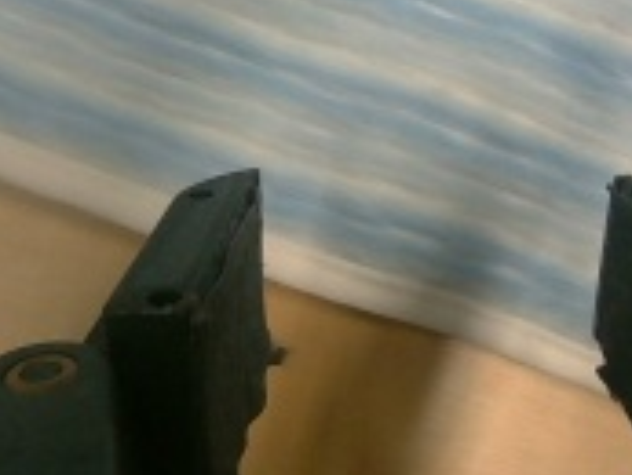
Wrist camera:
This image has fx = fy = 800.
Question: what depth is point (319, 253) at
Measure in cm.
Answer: about 14.0 cm

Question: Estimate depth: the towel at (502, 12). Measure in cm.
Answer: about 13.5 cm

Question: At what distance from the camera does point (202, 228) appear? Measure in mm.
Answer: about 89 mm

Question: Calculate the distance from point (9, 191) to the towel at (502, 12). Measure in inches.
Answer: about 3.6 in

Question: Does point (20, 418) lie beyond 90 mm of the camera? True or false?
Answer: false

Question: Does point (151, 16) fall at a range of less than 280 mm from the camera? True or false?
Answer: true

